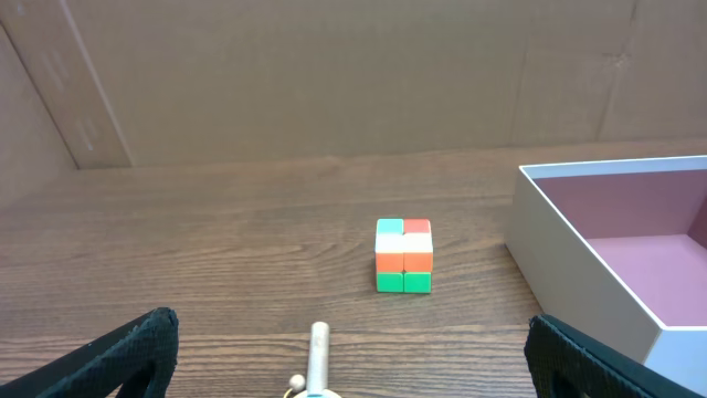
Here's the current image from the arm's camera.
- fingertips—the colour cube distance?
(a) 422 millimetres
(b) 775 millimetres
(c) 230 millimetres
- c
